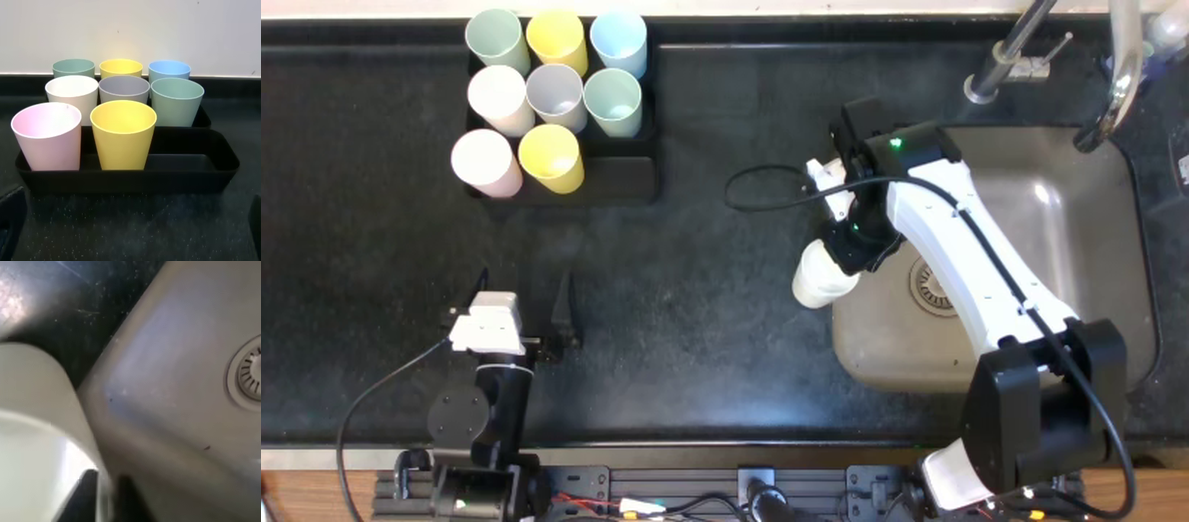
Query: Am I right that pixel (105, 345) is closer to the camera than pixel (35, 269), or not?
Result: No.
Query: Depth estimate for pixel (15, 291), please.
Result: Approximately 13.7 cm.
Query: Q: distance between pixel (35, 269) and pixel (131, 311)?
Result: Approximately 5.0 cm.
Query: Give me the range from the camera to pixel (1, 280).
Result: 13.4 cm or so.
